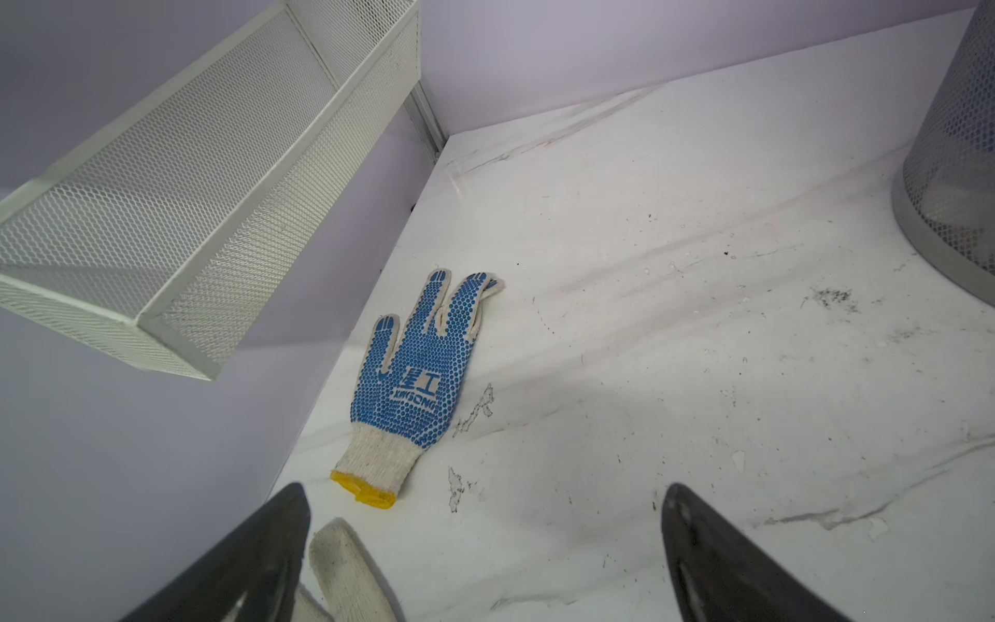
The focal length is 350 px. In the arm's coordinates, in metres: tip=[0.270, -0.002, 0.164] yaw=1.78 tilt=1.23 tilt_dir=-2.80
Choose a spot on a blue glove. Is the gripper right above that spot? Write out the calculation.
Blue glove: at (417, 371)
Going straight down, the gripper lands at: (575, 578)
Error right in the image ≈ -0.113 m
Error up in the image ≈ 0.146 m
Image right, in the arm's axes = (cos(yaw), sin(yaw)) = (cos(1.78), sin(1.78)) = (-0.208, 0.978)
Image up, in the arm's axes = (-sin(yaw), cos(yaw)) = (-0.978, -0.208)
Move = error right × image right + error up × image up = -0.113 × (-0.208, 0.978) + 0.146 × (-0.978, -0.208) = (-0.119, -0.141) m
Goal = tip + move = (0.270, -0.002) + (-0.119, -0.141) = (0.151, -0.143) m
Length of the move = √((-0.119)² + (-0.141)²) = 0.185 m
Lined up (within 0.02 m)? 0.185 ≥ 0.02, so no
